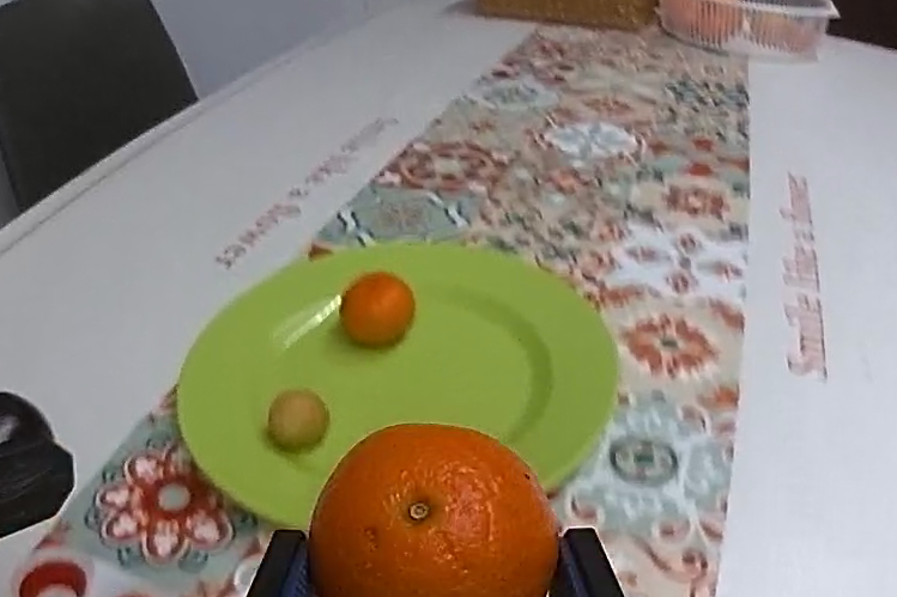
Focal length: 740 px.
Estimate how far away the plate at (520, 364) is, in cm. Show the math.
Real span ≈ 22.2 cm
Opposite edges: (175, 409), (616, 343)
Apparent span = √((616 - 175)² + (409 - 343)²) = 446 px
Distance from the camera = focal length · real span / apparent span = 740 · 22.2 / 446 = 36.8 cm
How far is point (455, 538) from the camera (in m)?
0.107
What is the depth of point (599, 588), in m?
0.101
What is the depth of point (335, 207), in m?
0.543
